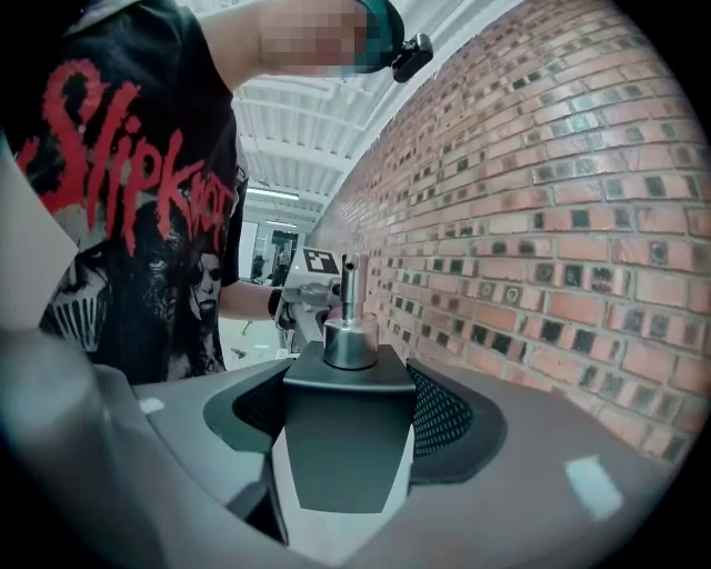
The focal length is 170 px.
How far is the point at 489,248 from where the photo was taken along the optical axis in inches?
15.25

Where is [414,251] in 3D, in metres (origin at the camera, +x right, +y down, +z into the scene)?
(0.269, -0.119, 0.697)

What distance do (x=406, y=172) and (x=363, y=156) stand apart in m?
1.177

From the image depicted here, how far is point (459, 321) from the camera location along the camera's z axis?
44.8 centimetres

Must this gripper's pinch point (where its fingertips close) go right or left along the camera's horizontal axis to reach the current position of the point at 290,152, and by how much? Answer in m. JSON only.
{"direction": "left", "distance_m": 1.011}

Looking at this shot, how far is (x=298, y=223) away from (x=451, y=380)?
15.420 ft

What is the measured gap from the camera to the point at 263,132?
185.3cm

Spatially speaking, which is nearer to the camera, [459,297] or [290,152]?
[459,297]

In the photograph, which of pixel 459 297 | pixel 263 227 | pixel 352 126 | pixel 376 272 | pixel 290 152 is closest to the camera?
pixel 459 297

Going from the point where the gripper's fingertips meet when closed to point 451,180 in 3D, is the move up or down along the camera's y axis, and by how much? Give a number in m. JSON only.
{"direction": "up", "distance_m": 0.427}

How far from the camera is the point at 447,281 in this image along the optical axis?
517mm

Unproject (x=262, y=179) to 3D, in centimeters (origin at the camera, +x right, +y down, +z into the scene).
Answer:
(-192.0, -212.3, 302.2)

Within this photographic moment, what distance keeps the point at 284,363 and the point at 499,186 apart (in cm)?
62.2

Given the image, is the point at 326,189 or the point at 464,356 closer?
the point at 464,356

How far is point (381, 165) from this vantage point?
117.1 cm

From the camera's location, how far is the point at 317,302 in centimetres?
21.2

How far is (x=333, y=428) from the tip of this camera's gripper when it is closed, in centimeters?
4.4

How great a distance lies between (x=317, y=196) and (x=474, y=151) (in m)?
3.628

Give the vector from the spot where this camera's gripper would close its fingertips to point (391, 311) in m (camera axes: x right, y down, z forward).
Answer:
(0.194, 0.105, 0.685)

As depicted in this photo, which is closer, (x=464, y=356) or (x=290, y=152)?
(x=464, y=356)

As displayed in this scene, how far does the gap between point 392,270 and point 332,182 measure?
2944 mm

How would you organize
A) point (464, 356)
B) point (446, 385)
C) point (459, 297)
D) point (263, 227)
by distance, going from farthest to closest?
1. point (263, 227)
2. point (459, 297)
3. point (464, 356)
4. point (446, 385)

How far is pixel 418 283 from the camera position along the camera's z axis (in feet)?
2.126

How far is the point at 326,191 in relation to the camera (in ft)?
11.133

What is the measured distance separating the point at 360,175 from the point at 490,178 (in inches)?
61.69

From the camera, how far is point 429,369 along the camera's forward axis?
0.269 ft

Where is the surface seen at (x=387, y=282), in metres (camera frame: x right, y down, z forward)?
(0.180, 0.020, 0.872)
